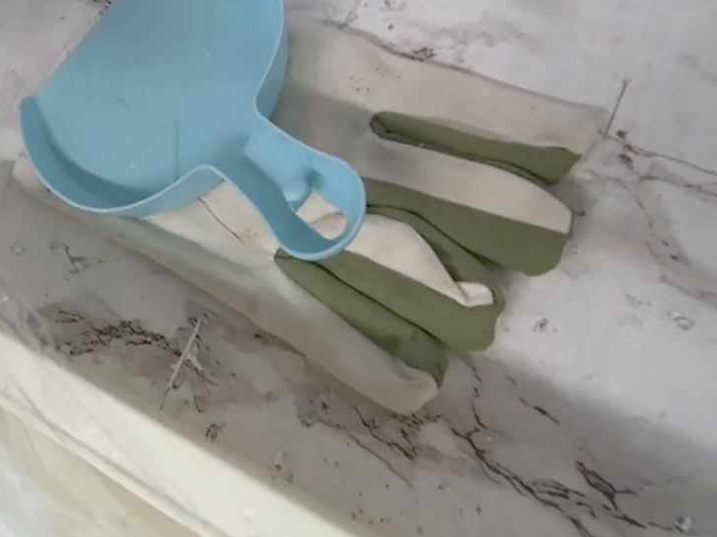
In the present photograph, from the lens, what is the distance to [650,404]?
25.7cm

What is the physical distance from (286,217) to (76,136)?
14.1 cm

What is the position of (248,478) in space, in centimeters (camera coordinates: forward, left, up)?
(18.4, 3.2, -5.3)

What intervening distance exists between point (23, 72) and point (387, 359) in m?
0.259

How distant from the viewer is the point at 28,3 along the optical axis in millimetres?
365

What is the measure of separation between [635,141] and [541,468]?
122 mm

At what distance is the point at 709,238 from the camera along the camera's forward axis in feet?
0.884

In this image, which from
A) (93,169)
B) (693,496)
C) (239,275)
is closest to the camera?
(693,496)

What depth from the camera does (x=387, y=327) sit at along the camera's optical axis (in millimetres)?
267

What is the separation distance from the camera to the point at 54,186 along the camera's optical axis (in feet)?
0.957

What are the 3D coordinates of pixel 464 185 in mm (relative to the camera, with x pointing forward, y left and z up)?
(276, -38, 32)

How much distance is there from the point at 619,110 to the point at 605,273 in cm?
6.3

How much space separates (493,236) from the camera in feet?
0.889

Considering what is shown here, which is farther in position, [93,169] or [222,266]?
[93,169]

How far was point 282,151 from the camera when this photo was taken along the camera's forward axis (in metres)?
0.265

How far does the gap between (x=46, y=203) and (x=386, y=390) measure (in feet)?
0.639

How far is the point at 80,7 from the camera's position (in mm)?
355

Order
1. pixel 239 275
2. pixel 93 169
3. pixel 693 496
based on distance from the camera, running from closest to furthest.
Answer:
1. pixel 693 496
2. pixel 239 275
3. pixel 93 169

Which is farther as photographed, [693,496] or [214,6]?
[214,6]

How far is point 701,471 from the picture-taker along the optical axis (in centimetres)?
25.0

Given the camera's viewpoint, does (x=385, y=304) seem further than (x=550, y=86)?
No

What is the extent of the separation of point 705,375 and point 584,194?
7.0cm

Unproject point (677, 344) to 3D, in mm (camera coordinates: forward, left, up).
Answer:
(261, -105, -23)
